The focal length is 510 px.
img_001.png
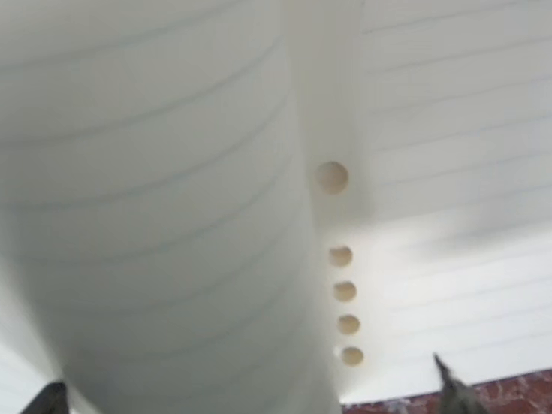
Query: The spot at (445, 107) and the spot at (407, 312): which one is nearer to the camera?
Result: the spot at (445, 107)
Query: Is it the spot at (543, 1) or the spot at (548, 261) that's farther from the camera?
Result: the spot at (548, 261)
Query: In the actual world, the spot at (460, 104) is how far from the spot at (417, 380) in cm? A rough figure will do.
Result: 7 centimetres
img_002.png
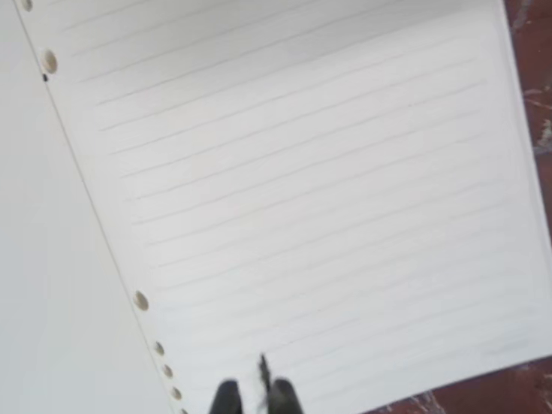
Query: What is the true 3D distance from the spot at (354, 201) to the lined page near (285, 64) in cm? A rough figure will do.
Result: 5 centimetres
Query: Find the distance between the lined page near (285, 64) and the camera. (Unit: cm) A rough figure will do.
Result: 16 centimetres
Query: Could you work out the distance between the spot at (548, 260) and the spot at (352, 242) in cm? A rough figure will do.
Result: 7 centimetres
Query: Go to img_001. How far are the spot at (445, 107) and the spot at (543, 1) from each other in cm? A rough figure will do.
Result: 3 centimetres
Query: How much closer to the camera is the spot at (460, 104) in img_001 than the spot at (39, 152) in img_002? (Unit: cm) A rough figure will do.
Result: 7 centimetres
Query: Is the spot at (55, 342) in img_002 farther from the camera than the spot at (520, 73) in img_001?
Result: yes
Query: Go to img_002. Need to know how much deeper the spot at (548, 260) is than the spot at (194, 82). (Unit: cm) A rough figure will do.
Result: 3 centimetres
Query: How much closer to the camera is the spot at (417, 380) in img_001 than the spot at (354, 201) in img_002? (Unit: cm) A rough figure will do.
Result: 4 centimetres
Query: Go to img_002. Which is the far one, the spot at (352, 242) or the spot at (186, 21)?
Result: the spot at (352, 242)
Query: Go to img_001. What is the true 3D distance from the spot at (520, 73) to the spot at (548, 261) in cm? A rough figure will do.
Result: 5 centimetres
